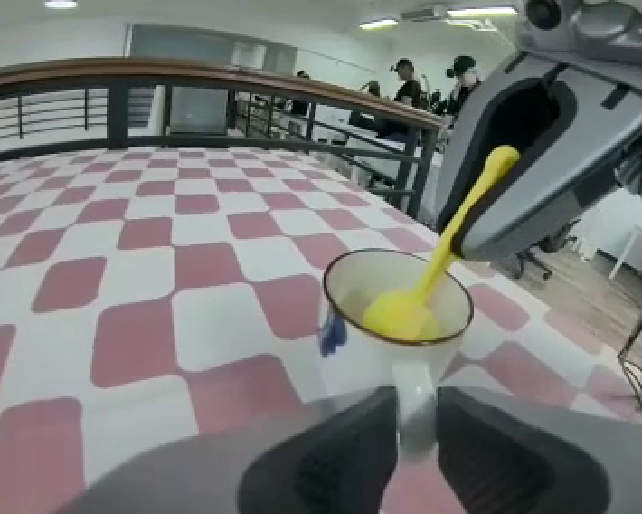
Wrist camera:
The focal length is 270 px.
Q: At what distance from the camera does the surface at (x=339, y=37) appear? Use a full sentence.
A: The range from the camera to the surface at (x=339, y=37) is 500.5 cm.
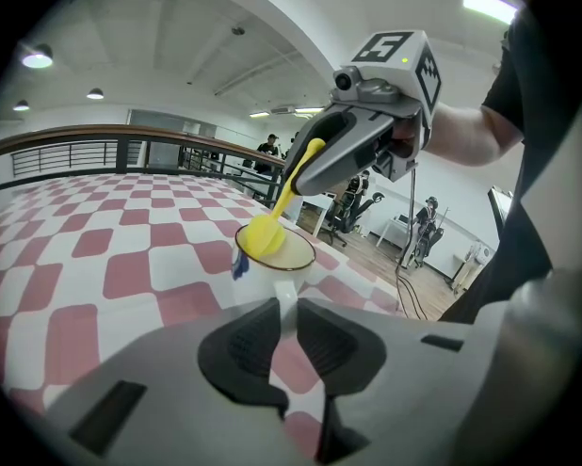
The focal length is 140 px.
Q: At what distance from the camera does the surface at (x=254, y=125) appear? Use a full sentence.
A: The range from the camera to the surface at (x=254, y=125) is 513.1 cm.
